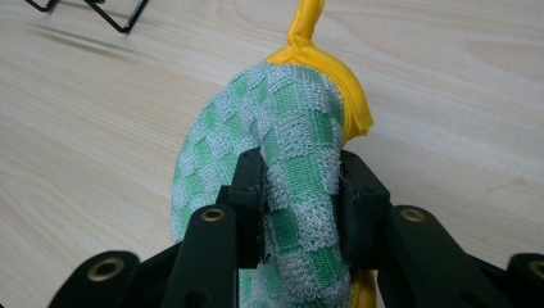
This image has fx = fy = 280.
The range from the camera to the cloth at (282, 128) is 8.2 cm.
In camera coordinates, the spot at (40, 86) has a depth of 23.6 cm.
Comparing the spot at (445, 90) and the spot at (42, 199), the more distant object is the spot at (42, 199).
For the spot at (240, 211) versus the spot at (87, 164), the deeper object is the spot at (87, 164).
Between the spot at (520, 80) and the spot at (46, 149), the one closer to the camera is the spot at (520, 80).
